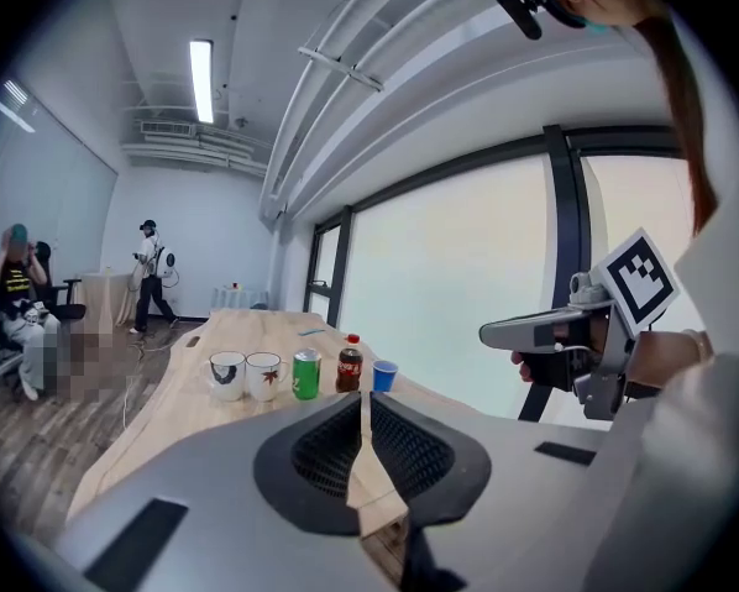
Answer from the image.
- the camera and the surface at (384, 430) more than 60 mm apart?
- Yes
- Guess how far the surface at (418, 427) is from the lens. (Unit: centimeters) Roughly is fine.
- 7 cm
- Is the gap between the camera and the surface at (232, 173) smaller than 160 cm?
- No
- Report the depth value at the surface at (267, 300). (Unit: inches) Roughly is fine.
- 106 in
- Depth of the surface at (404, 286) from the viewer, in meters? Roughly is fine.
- 1.20 m
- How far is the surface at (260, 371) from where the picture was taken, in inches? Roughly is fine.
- 13 in
